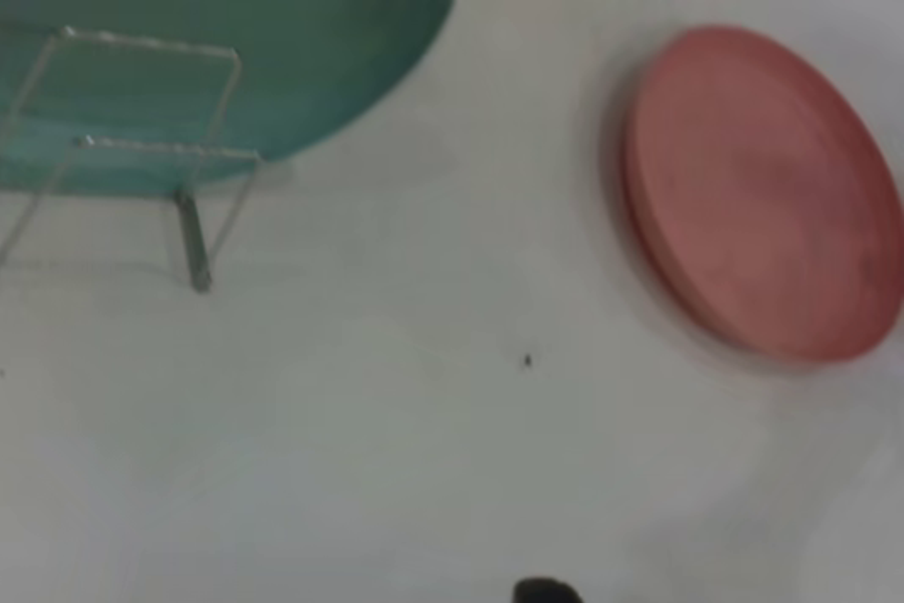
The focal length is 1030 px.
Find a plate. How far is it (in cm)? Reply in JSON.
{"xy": [764, 187], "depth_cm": 41.8}
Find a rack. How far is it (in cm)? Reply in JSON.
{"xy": [195, 246], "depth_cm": 30.6}
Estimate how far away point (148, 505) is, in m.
0.280
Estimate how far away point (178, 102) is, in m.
0.276
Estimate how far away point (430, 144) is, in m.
0.352
